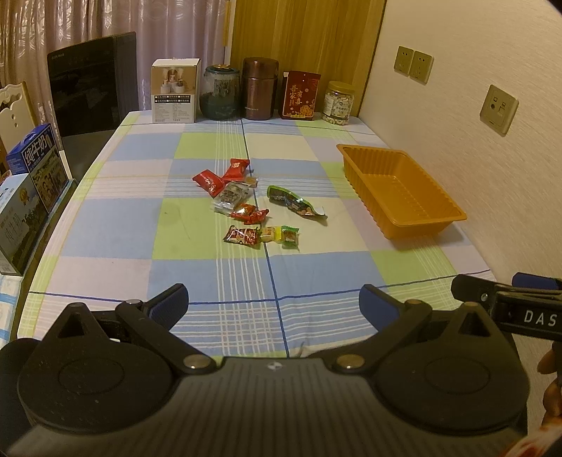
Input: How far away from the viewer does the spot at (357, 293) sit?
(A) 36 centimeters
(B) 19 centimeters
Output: (A) 36 centimeters
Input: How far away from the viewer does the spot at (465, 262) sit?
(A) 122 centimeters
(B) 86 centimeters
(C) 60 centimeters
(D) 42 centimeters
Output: (D) 42 centimeters
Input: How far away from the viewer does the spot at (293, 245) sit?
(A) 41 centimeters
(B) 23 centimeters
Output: (A) 41 centimeters
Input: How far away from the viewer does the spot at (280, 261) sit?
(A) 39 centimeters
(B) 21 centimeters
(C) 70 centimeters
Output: (A) 39 centimeters
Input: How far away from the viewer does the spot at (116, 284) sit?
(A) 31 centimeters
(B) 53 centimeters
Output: (A) 31 centimeters
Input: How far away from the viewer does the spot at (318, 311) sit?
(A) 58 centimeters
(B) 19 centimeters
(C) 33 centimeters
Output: (C) 33 centimeters
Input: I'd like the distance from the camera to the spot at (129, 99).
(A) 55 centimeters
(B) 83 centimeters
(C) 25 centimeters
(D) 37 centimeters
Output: (B) 83 centimeters
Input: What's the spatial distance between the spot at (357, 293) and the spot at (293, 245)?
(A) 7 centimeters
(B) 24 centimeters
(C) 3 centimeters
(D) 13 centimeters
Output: (D) 13 centimeters
